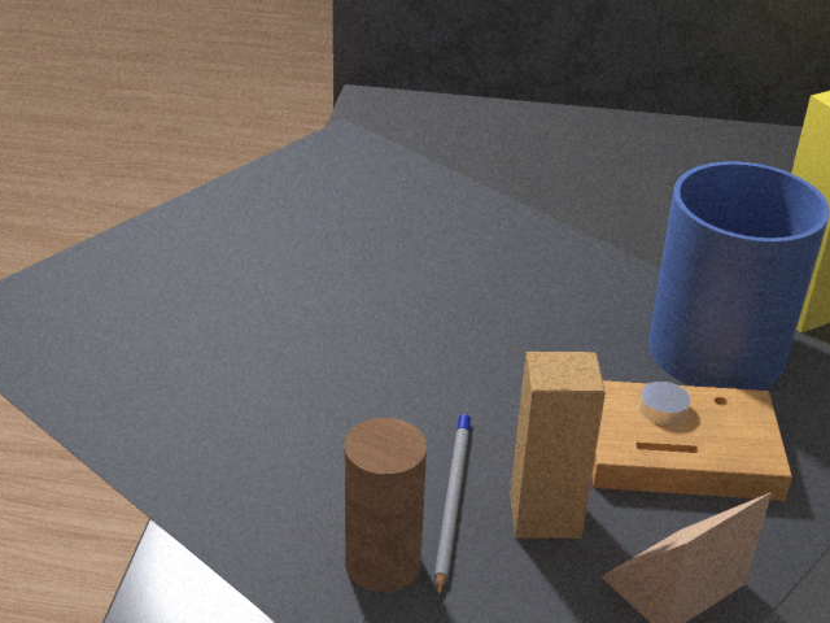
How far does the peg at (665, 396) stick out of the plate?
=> 1 cm
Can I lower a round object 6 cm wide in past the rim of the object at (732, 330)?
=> yes
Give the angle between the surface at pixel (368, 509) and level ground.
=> 90 degrees
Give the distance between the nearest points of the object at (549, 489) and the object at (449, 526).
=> 3 cm
